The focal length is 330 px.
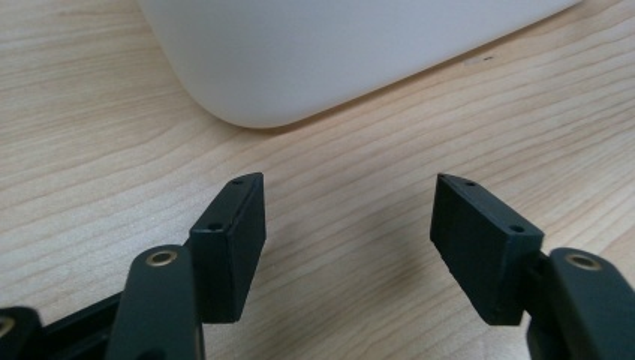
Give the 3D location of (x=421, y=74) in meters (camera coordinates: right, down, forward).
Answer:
(0.050, -0.051, 0.158)

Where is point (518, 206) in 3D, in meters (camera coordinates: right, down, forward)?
(0.079, 0.010, 0.126)

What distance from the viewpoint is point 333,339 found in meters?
0.102

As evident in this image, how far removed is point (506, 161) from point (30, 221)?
0.600 ft

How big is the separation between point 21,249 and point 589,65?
10.21 inches

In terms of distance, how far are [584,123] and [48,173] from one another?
0.227 metres

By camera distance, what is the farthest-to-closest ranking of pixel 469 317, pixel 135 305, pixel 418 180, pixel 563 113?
pixel 563 113 > pixel 418 180 > pixel 469 317 > pixel 135 305

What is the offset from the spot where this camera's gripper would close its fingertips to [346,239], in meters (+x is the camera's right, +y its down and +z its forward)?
(0.001, 0.014, 0.004)

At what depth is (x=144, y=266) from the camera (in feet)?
0.208

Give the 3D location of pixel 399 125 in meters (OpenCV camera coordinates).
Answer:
(0.036, -0.024, 0.142)

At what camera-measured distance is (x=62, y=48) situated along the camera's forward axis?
154 mm

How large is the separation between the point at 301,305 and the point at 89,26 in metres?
0.171

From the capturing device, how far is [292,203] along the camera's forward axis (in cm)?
12.3

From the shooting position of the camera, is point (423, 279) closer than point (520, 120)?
Yes

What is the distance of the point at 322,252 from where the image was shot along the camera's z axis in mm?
115

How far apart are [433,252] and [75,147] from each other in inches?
5.65

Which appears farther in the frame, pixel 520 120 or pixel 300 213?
pixel 520 120

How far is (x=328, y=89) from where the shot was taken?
121 mm

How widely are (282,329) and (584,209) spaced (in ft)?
0.407

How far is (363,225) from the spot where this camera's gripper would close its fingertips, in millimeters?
13

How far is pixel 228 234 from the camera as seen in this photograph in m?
0.067

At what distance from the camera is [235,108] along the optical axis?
0.383 ft

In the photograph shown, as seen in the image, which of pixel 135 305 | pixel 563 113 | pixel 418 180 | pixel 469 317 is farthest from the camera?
pixel 563 113

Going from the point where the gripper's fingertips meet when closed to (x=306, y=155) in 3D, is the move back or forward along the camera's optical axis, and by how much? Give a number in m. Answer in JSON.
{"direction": "forward", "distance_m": 0.019}

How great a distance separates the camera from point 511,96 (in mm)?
153

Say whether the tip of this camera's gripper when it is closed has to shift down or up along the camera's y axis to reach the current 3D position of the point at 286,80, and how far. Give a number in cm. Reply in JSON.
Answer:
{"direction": "up", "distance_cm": 4.1}

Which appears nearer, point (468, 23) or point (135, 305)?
point (135, 305)
